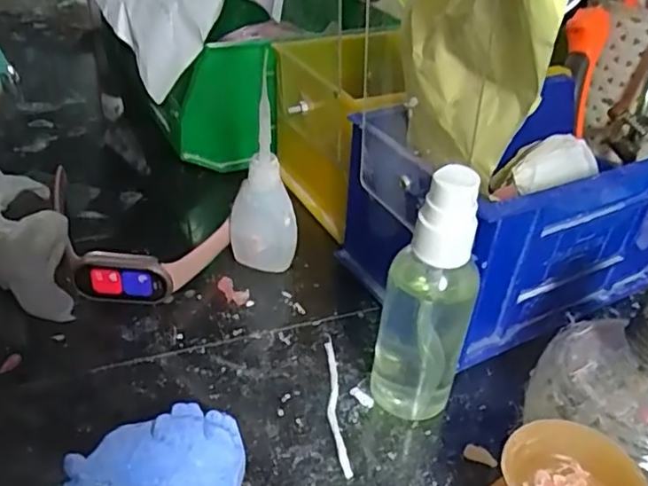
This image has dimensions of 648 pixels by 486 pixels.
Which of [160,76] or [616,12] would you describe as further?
[616,12]

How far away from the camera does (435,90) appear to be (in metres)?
0.248

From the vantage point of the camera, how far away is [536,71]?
19.8cm

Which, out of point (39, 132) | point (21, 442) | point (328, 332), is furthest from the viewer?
point (39, 132)

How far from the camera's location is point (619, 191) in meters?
0.281

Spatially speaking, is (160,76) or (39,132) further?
(39,132)

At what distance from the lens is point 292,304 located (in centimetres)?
32.0

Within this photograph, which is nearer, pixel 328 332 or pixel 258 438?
pixel 258 438

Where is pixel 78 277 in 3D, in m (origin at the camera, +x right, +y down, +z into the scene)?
(-0.121, 0.017, 0.305)

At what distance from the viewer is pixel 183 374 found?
277 mm

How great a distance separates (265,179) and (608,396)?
0.584 ft

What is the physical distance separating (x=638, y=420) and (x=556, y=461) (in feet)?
0.109

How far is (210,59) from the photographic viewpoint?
36.8cm

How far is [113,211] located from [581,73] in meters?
0.321

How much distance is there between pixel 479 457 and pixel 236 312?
13.2 centimetres

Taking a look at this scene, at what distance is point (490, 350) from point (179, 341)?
147mm

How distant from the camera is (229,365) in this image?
0.284 m

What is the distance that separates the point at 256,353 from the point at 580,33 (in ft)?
1.000

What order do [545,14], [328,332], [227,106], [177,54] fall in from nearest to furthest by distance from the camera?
[545,14] → [177,54] → [328,332] → [227,106]

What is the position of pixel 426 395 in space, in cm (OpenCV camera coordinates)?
(4.4, 6.5, 26.5)

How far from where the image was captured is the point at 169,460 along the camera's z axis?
0.226m

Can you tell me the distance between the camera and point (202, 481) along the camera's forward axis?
22.3 centimetres

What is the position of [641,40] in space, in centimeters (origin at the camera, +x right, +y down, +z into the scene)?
(21.1, -13.5, 41.7)
